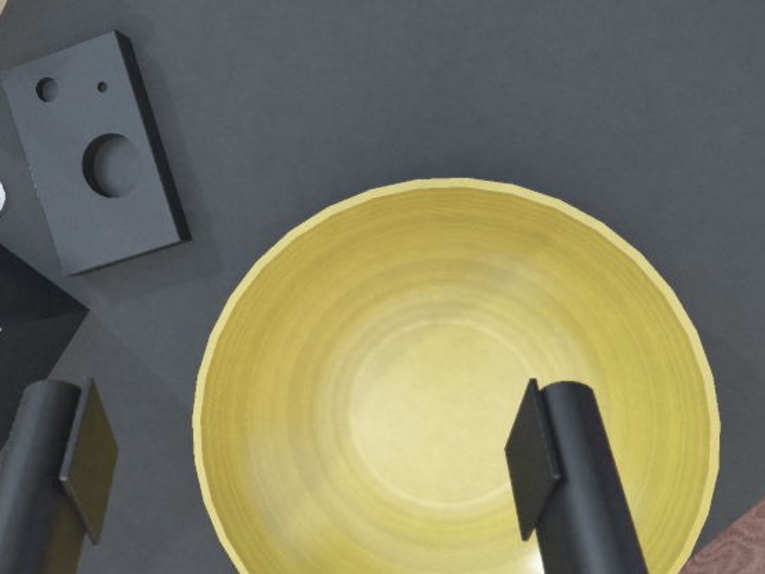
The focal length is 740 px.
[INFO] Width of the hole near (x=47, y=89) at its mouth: 0.010 meters
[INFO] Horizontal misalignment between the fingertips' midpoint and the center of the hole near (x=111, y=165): 0.129 meters
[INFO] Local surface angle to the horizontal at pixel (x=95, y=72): 0 deg
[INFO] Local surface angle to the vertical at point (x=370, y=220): 31 deg
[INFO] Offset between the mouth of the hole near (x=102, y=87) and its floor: 0.003 meters
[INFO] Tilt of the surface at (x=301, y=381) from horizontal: 30 deg
